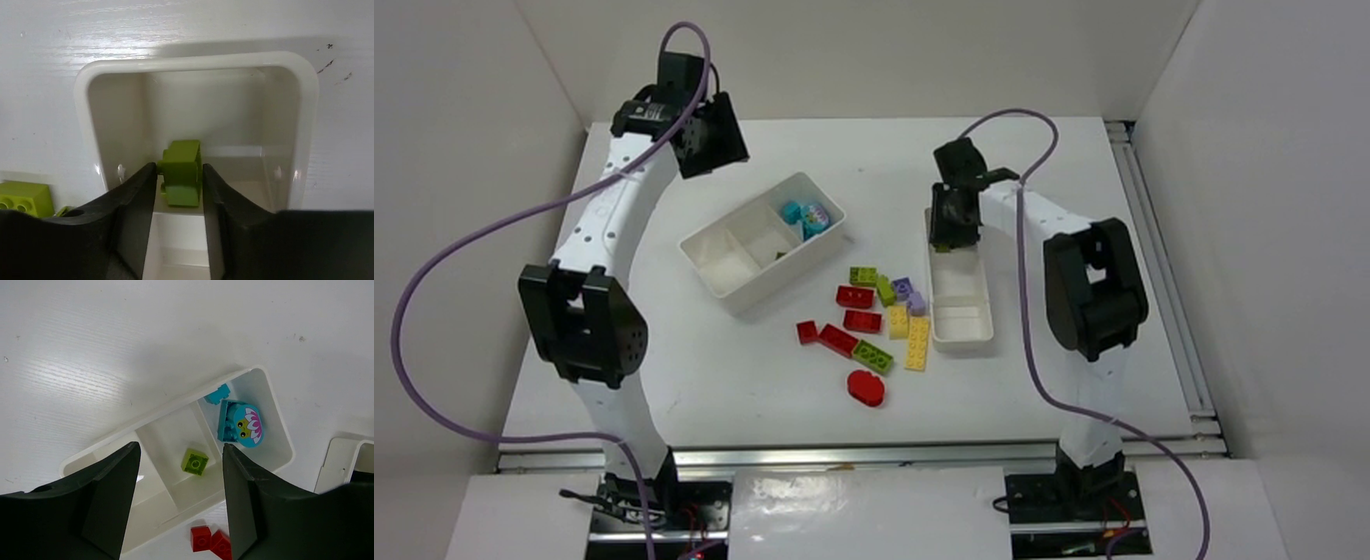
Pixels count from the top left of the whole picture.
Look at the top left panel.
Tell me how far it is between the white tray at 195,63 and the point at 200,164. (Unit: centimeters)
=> Just about 8.1 cm.
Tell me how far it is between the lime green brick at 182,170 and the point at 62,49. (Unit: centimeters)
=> Just about 11.2 cm.
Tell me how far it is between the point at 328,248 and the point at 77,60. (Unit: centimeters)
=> Just about 17.1 cm.
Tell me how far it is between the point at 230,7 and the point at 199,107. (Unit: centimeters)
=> Just about 6.1 cm.
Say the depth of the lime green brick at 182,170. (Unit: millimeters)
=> The lime green brick at 182,170 sits about 138 mm away.
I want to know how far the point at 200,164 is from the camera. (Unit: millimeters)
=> Its depth is about 160 mm.
